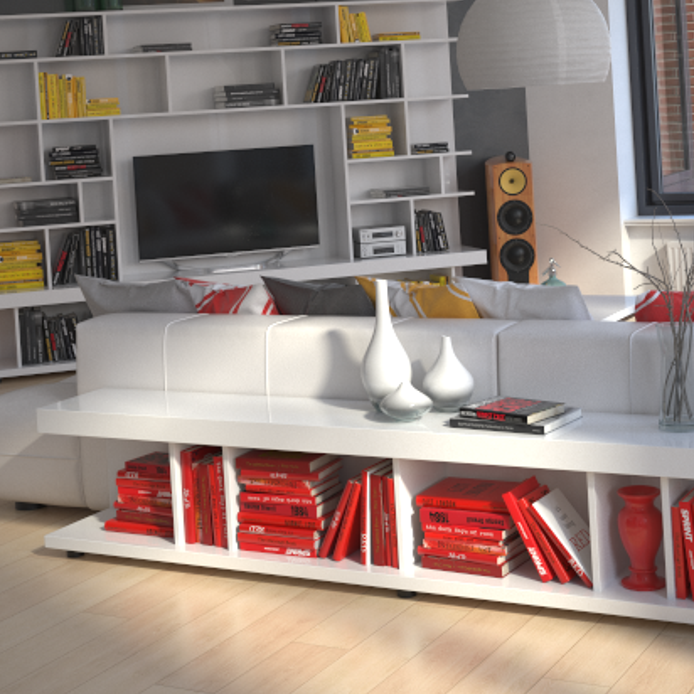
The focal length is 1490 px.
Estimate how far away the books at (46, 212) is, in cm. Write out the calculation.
Endpoints: (15, 213), (78, 209)
Physical size ~ 36.2 cm
Apparent size = sqrt((78 - 15)**2 + (213 - 209)**2) = 63 px
Depth = focal length * physical size / apparent size = 1490 * 36.2 / 63 = 856.2 cm
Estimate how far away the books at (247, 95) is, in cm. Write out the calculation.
Endpoints: (213, 97), (280, 93)
Physical size ~ 40.8 cm
Apparent size = sqrt((280 - 213)**2 + (97 - 93)**2) = 67 px
Depth = focal length * physical size / apparent size = 1490 * 40.8 / 67 = 907.3 cm
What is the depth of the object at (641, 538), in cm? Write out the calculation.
Endpoints: (638, 484), (643, 591)
Physical size ~ 29.0 cm
Apparent size = sqrt((643 - 638)**2 + (591 - 484)**2) = 107 px
Depth = focal length * physical size / apparent size = 1490 * 29.0 / 107 = 403.8 cm
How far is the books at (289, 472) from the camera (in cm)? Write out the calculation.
Endpoints: (238, 469), (340, 469)
Physical size ~ 31.7 cm
Apparent size = 340 - 238 = 102 px
Depth = focal length * physical size / apparent size = 1490 * 31.7 / 102 = 463.1 cm
